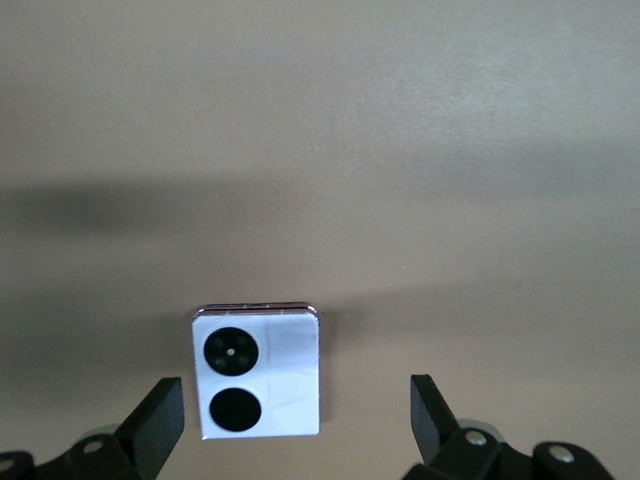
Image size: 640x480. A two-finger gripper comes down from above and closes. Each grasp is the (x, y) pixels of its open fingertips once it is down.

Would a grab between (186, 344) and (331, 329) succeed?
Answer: Yes

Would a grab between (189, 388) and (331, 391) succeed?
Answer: Yes

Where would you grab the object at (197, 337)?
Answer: [[187, 369], [332, 366]]

